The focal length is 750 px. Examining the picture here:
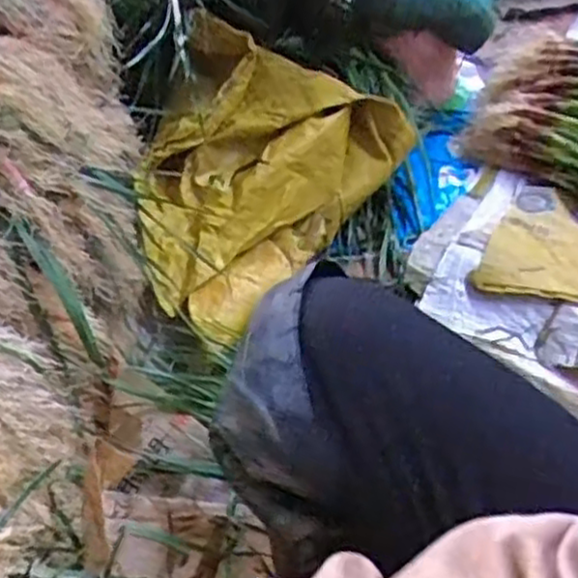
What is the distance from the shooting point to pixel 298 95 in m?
1.047

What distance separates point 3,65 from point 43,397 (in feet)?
1.106

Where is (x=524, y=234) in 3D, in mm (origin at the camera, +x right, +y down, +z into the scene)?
(323, -75, 1059)

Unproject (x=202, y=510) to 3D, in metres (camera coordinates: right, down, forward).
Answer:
(-0.075, 0.193, 0.654)

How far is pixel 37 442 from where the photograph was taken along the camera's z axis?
613mm

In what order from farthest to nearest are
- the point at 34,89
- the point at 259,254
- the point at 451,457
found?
the point at 259,254 → the point at 34,89 → the point at 451,457

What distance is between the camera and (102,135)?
0.851 meters

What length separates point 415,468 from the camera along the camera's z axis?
45.9 cm

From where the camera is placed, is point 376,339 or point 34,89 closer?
point 376,339

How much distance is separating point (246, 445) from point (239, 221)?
557 millimetres

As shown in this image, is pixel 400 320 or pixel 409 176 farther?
pixel 409 176

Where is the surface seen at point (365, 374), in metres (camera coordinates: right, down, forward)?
(0.048, 0.053, 0.474)

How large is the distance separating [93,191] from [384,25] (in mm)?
630

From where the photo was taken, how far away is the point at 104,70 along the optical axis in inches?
35.21

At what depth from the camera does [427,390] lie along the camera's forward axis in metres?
0.472

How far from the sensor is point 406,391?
473 millimetres

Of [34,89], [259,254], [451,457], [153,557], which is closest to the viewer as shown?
[451,457]

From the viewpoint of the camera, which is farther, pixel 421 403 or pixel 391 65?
pixel 391 65

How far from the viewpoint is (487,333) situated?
0.939 m

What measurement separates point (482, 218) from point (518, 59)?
1.011 feet

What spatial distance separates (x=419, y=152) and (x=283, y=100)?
0.269 metres

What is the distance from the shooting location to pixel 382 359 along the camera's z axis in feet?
1.581

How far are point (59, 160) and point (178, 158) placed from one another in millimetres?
278
